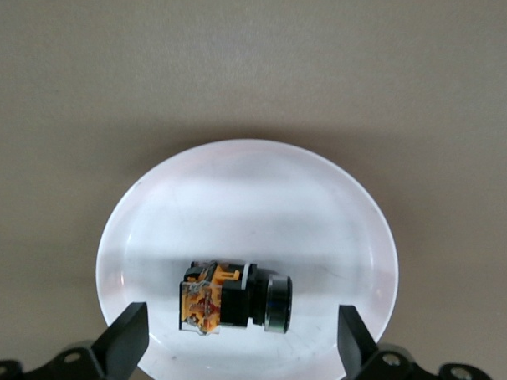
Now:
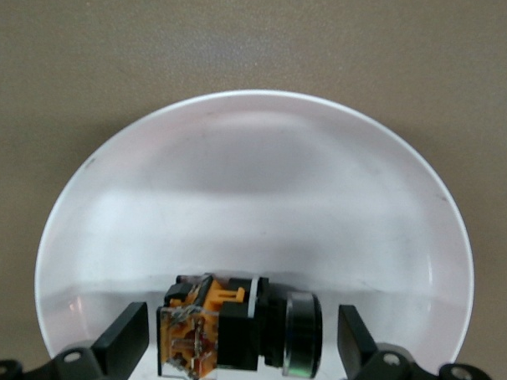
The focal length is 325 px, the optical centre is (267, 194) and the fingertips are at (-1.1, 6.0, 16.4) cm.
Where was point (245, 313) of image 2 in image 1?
[240, 287]
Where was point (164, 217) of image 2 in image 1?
[183, 219]
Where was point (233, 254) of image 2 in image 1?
[231, 246]
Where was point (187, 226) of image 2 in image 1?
[200, 226]
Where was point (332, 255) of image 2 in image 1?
[302, 248]
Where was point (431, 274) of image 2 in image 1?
[371, 260]
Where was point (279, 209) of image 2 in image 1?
[264, 216]
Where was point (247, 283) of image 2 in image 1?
[241, 267]
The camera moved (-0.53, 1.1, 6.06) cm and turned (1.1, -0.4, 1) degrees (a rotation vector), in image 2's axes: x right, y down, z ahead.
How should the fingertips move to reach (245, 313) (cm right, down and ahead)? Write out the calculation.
Match in image 1: (240, 287)
Lens distortion: small
Corrected for the turn = (240, 287) rotated by (-1.1, 0.4, -1) degrees = (244, 294)
Disparity in y = 294 - 313 = -19 px
Pixels from centre = 294 - 194 = 100 px
Depth = (focal length * move down - pixels from centre * move ahead) / disparity = (325 * 1.1 - 100 * 6.06) / (-19) = (357.5 - 606) / (-19) = -248.5 / (-19) = 13.1 cm
Right of the camera = (x - centre x) * depth / focal length = (245 - 267) * 13.1 / 325 = -0.9 cm
Down from the camera = (y - centre y) * depth / focal length = (313 - 194) * 13.1 / 325 = 4.8 cm
From the fingertips = (right, down, depth) - fingertips = (-0.9, 4.8, 13.1) - (-1.1, 6.0, 16.4) = (0.2, -1.2, -3.3) cm
Would the fingertips close on that exact spot? maybe
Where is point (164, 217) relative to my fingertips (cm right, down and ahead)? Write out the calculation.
Match in image 1: (183, 219)
Lens distortion: small
Corrected for the turn = (183, 219) rotated by (-1.1, 0.4, -1) degrees = (186, 227)
Disparity in x = 186 - 164 = 22 px
Pixels from centre = 186 - 267 = -81 px
Depth = (focal length * move right - pixels from centre * move ahead) / disparity = (325 * (-0.53) - (-81) * 6.06) / 22 = (-172.25 - (-490.86)) / 22 = 318.61 / 22 = 14.5 cm
Right of the camera = (x - centre x) * depth / focal length = (164 - 267) * 14.5 / 325 = -4.6 cm
Down from the camera = (y - centre y) * depth / focal length = (217 - 194) * 14.5 / 325 = 1.0 cm
From the fingertips = (right, down, depth) - fingertips = (-4.6, 1.0, 14.5) - (-1.1, 6.0, 16.4) = (-3.5, -5.0, -1.9) cm
Would the fingertips close on that exact spot? no
